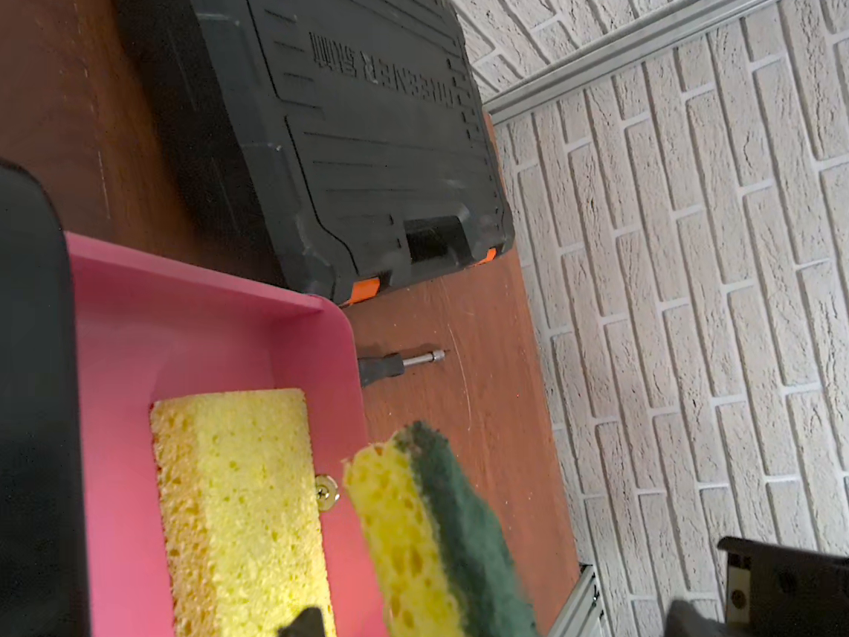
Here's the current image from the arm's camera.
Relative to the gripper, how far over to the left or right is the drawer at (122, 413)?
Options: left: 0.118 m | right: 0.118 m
left: 0.118 m

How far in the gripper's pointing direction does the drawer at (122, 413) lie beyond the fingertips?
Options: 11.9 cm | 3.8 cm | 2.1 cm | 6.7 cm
6.7 cm

